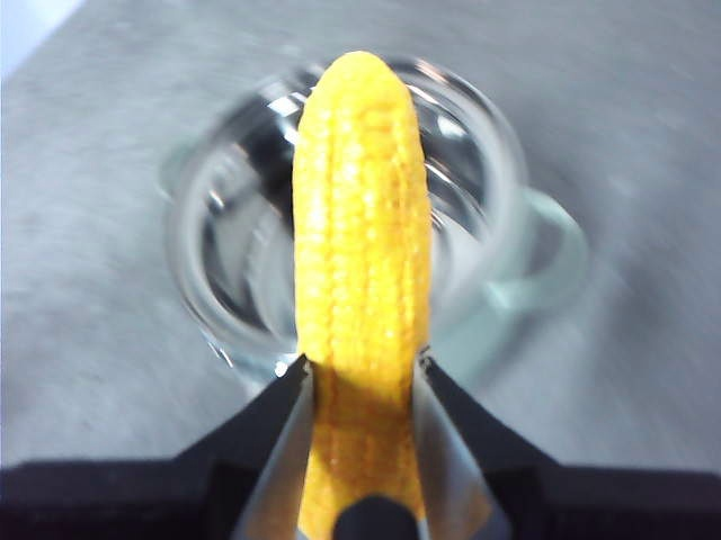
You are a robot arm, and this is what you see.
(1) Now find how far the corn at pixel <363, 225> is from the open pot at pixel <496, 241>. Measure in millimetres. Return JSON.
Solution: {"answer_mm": 178}
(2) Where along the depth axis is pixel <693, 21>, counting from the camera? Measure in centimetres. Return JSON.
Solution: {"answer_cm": 49.1}
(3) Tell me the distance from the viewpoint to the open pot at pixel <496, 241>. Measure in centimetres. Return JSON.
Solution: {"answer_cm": 27.8}
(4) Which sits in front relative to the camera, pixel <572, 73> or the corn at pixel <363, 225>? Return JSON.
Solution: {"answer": "corn at pixel <363, 225>"}
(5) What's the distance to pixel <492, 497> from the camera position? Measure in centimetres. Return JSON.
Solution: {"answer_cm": 7.5}
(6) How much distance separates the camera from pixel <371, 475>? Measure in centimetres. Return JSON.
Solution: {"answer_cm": 12.3}
